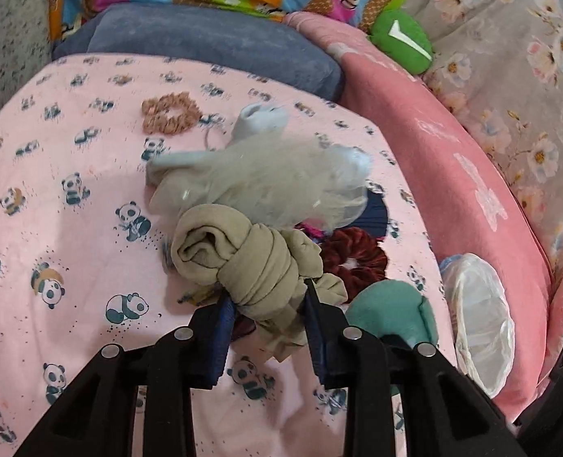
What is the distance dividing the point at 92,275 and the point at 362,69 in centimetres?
77.4

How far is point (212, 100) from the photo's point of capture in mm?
295

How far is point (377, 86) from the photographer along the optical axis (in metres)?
0.57

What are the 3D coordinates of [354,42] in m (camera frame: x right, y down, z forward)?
(0.290, -0.701, 0.734)

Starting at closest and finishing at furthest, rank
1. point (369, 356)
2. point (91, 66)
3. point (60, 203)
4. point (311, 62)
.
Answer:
point (369, 356)
point (60, 203)
point (91, 66)
point (311, 62)

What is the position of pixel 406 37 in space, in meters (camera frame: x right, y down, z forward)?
(0.627, -0.910, 0.838)

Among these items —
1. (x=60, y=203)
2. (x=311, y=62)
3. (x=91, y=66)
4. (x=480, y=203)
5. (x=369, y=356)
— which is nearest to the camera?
(x=369, y=356)

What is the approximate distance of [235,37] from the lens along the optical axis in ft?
1.62

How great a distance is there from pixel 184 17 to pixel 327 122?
1.772 ft

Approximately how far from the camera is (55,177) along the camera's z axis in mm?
162

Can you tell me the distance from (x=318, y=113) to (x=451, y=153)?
0.36 m

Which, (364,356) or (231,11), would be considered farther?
(231,11)

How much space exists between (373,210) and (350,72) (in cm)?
59.5

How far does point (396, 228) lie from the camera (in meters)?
0.31

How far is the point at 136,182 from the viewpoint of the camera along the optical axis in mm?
197

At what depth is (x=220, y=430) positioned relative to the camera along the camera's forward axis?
0.13 metres

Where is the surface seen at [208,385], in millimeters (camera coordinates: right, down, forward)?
(-21, 48, 63)

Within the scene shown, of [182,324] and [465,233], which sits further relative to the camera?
[465,233]

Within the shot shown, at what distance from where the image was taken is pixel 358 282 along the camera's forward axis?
8.31 inches

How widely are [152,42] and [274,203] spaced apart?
18.96 inches

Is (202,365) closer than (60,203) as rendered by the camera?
Yes

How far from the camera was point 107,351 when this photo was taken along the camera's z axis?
0.06 m

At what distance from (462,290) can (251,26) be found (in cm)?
87.0
